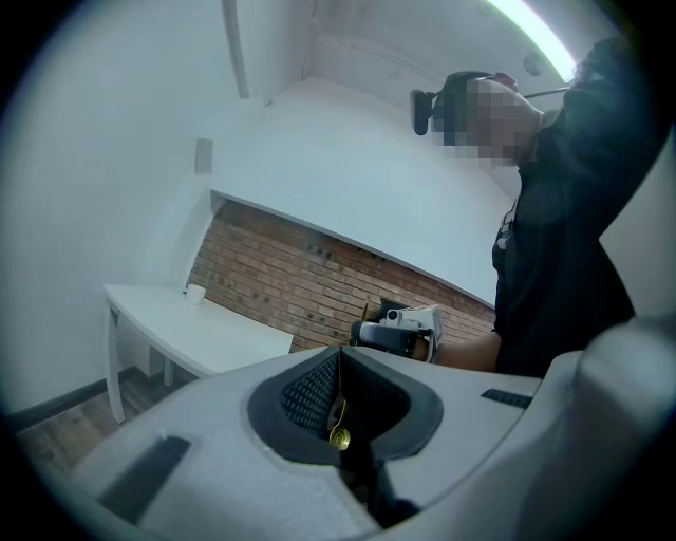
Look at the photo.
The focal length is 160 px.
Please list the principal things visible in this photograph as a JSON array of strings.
["person in a black shirt", "head-mounted device", "white table", "white cup", "brick wall section", "white walls", "ceiling light", "gripper with black textured fingers", "gold-coloured spoon-like object", "grey and black handheld device", "wood-look floor"]
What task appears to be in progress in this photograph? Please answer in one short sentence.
A gripper appears to be holding or manipulating a small gold-coloured, spoon-like object.
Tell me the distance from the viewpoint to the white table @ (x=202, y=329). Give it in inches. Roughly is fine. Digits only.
22
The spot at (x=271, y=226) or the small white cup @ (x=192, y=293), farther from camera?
spot at (x=271, y=226)
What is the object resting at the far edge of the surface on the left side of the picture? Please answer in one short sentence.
It is a white cup.
